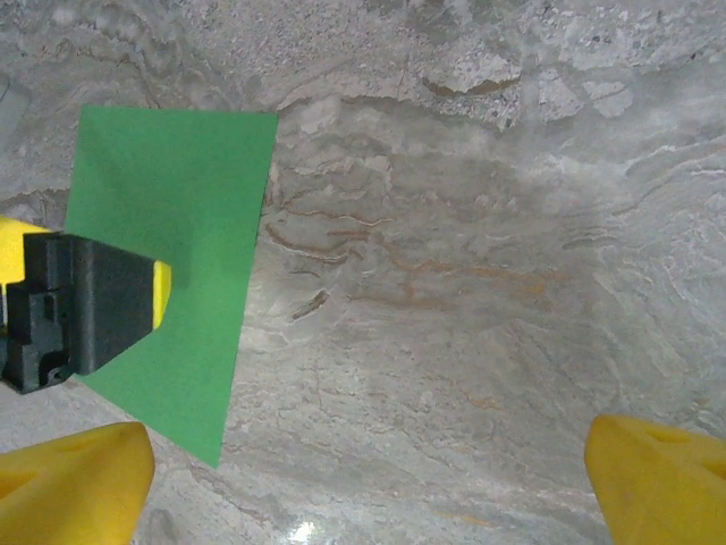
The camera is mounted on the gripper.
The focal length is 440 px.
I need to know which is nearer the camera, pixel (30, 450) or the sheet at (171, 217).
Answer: Pixel (30, 450).
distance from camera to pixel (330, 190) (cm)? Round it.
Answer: 21 cm.
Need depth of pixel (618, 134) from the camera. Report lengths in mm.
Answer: 151 mm.
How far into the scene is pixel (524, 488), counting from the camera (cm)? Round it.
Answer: 16 cm.
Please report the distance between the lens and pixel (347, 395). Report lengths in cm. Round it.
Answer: 20 cm.
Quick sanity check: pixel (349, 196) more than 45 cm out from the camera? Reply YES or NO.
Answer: NO.
